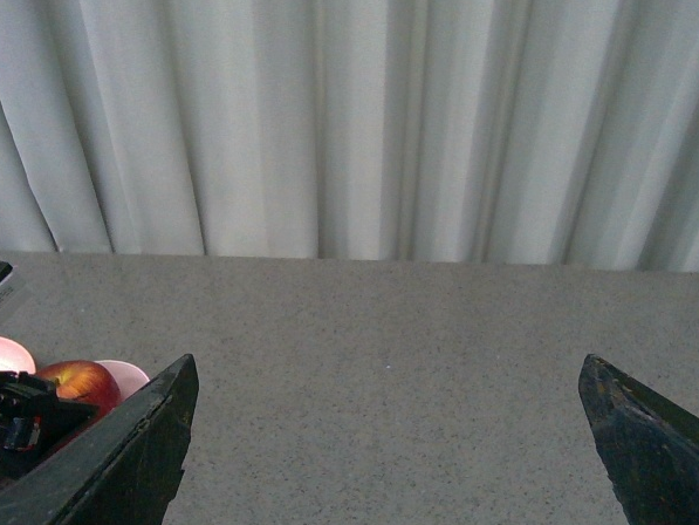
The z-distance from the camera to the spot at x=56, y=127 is 59.6cm.
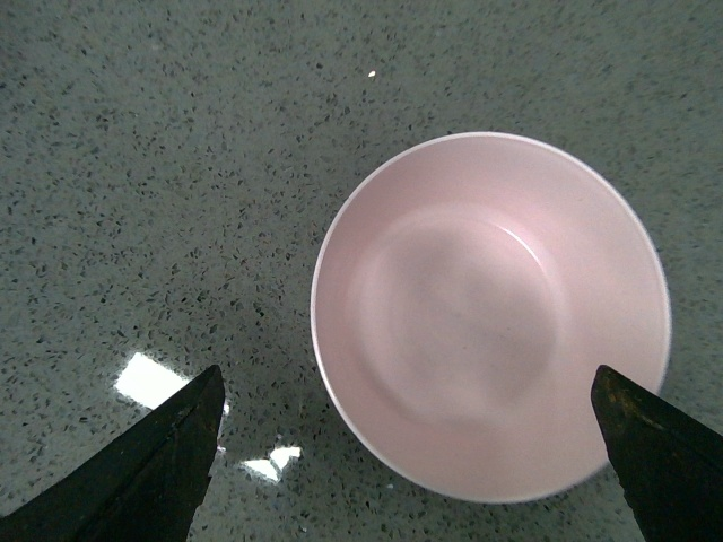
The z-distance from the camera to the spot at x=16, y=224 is 17.7cm.
